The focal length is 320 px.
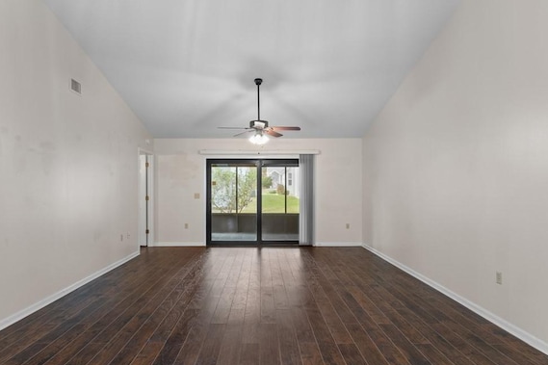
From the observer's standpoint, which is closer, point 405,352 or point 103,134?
point 405,352

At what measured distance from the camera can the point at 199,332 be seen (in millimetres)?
2697

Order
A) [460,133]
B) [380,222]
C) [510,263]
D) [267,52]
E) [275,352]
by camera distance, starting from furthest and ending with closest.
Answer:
[380,222] > [267,52] > [460,133] > [510,263] > [275,352]

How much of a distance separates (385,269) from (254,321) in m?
2.84

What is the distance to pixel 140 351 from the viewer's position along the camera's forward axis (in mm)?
2350

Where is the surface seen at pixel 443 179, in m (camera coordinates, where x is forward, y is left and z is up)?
(3.96, -2.03, 0.03)

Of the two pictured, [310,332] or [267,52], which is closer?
[310,332]

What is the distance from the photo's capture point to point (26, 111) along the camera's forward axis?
316cm

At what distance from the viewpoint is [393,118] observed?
5.54 m

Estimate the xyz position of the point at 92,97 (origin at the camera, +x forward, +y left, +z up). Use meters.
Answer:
(4.45, 2.54, 1.19)

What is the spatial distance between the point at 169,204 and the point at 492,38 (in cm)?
610

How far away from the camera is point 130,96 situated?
536cm

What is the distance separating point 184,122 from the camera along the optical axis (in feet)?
20.8

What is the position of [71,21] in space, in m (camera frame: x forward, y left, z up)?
(3.75, 2.39, 1.89)

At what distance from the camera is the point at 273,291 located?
3.86 meters

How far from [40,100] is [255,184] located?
14.8 ft

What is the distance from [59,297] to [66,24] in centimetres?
319

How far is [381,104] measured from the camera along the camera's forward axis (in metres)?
5.84

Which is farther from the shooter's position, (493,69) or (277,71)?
(277,71)

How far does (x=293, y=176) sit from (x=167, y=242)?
3167mm

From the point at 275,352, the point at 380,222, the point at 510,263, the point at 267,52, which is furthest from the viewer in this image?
the point at 380,222

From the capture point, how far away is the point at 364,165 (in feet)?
23.2

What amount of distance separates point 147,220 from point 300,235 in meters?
3.35
